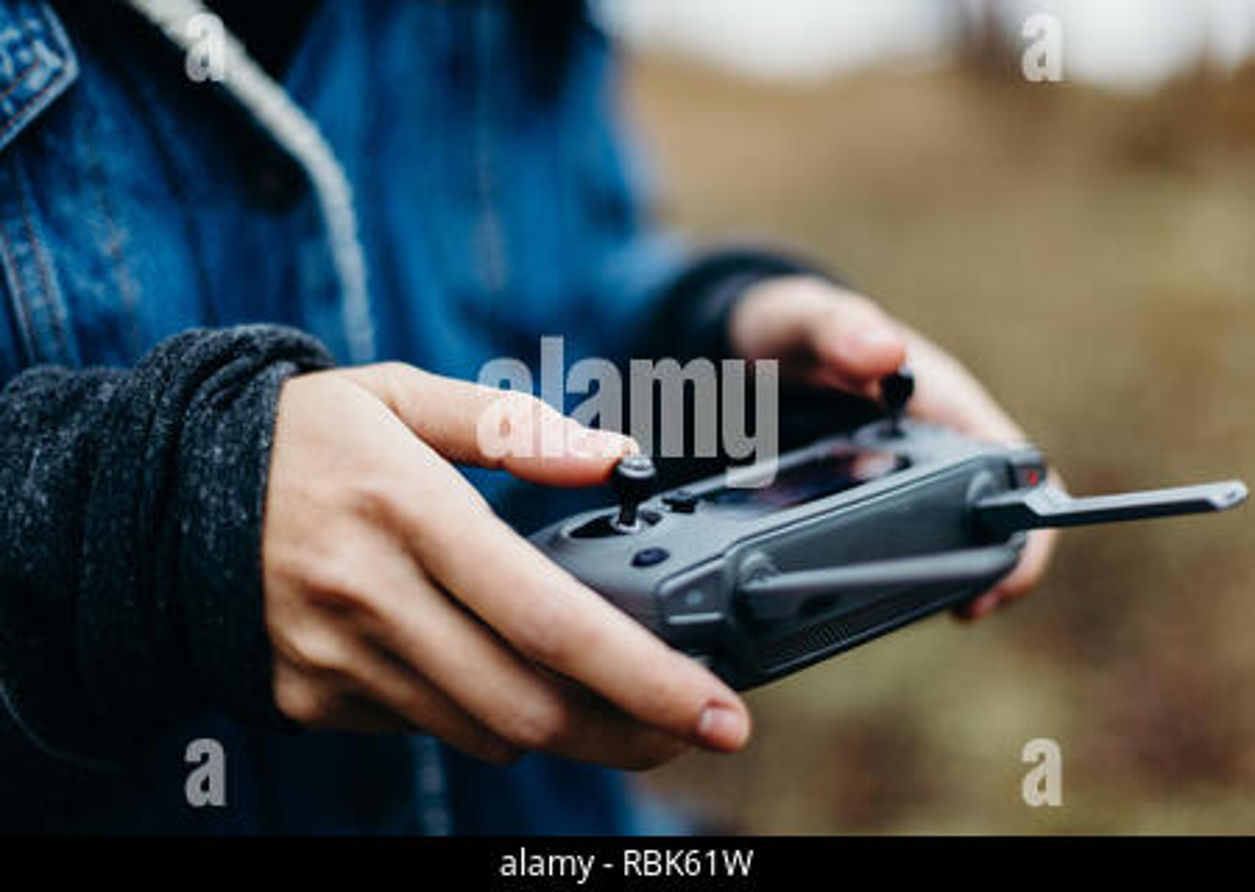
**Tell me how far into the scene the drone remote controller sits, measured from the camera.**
Estimated at 339 mm.

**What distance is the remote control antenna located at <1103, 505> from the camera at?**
About 345 mm from the camera.

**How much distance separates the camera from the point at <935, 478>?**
367 mm, roughly.

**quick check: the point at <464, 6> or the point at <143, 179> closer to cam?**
The nearer one is the point at <143, 179>.

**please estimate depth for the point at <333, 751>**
Roughly 421 mm from the viewpoint.

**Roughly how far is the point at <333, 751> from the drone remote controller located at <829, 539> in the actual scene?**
Estimated: 177 mm.

